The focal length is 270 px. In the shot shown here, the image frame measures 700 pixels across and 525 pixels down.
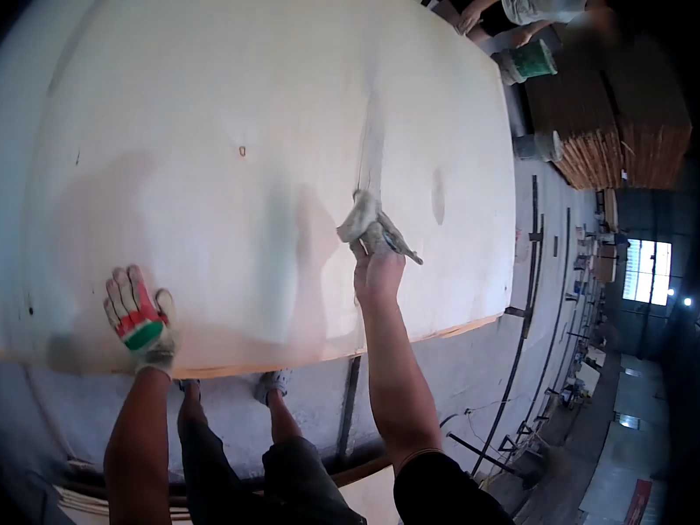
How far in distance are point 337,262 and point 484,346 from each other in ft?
6.743

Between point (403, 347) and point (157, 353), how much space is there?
424 mm

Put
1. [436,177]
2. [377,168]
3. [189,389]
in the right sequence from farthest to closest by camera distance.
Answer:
1. [189,389]
2. [436,177]
3. [377,168]

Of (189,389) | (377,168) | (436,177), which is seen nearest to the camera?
(377,168)

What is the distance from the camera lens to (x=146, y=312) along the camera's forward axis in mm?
363

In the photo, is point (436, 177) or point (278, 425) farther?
point (278, 425)

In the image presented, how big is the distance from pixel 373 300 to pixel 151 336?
393 millimetres

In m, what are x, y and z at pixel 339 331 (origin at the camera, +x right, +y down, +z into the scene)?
(-0.023, 0.158, 0.605)

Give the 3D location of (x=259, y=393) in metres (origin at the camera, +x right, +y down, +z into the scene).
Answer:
(-0.426, 0.616, 1.106)

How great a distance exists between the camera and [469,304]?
854 millimetres

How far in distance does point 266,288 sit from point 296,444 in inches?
22.60

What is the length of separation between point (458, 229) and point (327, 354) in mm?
543

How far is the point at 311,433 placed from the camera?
129.6 cm

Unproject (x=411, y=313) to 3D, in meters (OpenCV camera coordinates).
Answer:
(0.173, 0.144, 0.731)

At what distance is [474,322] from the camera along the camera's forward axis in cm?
87.8

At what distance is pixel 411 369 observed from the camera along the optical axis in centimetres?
37.8

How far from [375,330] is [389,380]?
81 mm

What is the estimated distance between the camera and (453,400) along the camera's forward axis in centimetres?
189.4

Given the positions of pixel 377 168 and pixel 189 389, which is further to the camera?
pixel 189 389

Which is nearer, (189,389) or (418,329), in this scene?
(418,329)

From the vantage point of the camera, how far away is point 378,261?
1.340 feet

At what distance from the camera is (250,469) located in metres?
1.102

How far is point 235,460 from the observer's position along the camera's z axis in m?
1.058
